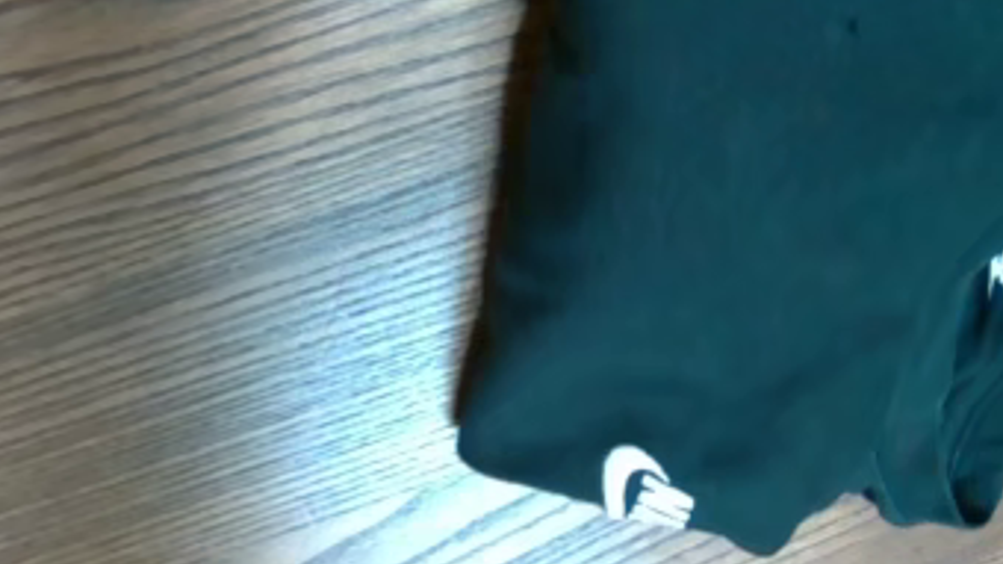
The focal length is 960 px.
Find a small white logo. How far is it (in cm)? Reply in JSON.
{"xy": [665, 503], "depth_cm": 26.3}
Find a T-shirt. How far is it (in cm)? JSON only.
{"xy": [913, 60], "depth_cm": 21.9}
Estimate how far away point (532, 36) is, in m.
0.224
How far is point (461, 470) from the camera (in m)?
0.281
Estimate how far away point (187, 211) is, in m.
0.228
